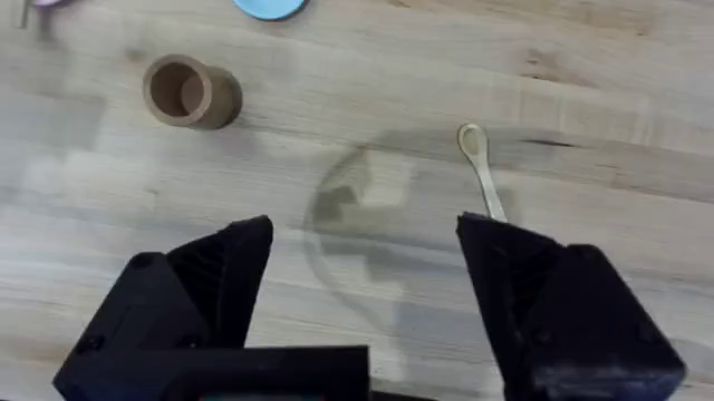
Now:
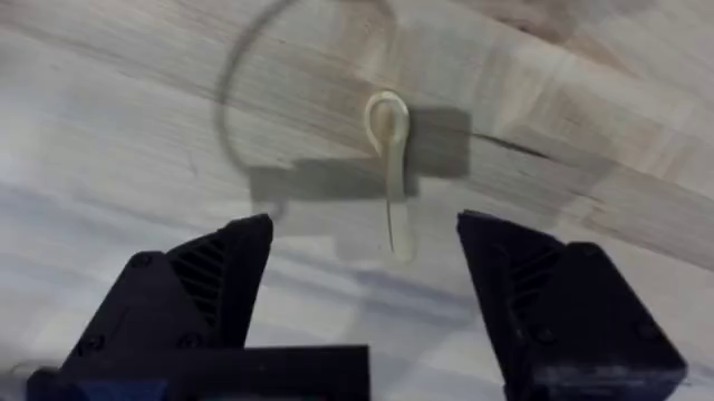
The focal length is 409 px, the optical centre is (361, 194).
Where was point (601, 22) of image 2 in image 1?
[577, 66]
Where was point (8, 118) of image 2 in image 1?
[256, 181]
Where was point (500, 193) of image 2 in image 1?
[552, 174]
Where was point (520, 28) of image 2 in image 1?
[534, 77]
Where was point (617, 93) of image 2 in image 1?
[601, 100]
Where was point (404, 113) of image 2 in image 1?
[483, 135]
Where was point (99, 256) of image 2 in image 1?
[301, 267]
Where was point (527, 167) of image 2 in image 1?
[563, 154]
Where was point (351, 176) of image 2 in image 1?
[457, 180]
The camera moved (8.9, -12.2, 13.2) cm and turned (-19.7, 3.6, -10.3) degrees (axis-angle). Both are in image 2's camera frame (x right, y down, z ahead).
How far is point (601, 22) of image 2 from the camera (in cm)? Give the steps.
Same point in image 1: (577, 66)
Lens distortion: small
Without the rotation = (577, 66) rotated by (19.7, -3.6, 10.3) degrees = (613, -57)
Shift in y = -57 - 22 = -79 px
Pixels from centre = -57 - 194 = -251 px
Depth = (focal length * move down - pixels from centre * move ahead) / shift = (409 * (-12.2) - (-251) * 13.2) / (-79) = (-4989.8 - (-3313.2)) / (-79) = -1676.6 / (-79) = 21.2 cm
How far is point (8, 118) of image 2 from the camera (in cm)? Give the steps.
Same point in image 1: (256, 181)
Lens distortion: small
Without the rotation = (256, 181) rotated by (19.7, -3.6, 10.3) degrees = (236, 8)
Shift in x = 236 - 8 = 228 px
Pixels from centre = 236 - 361 = -125 px
Depth = (focal length * move right - pixels from centre * move ahead) / shift = (409 * 8.9 - (-125) * 13.2) / 228 = (3640.1 - (-1650)) / 228 = 5290.1 / 228 = 23.2 cm
